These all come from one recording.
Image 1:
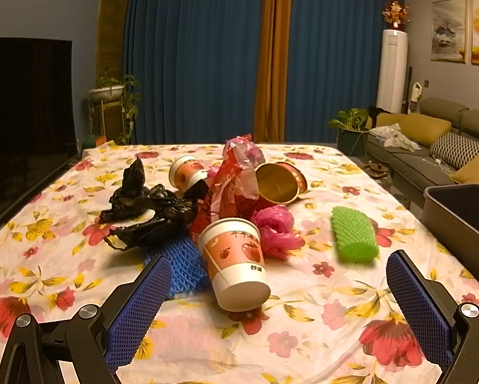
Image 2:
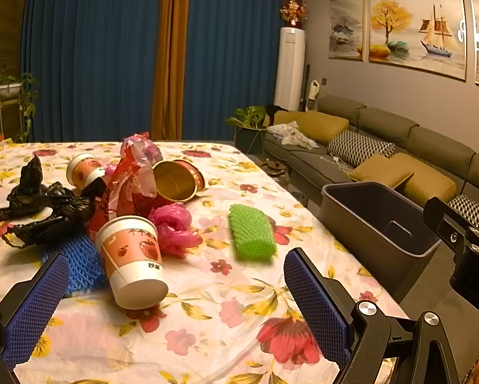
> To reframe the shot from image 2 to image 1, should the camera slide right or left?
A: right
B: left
B
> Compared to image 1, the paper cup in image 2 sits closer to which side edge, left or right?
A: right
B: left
B
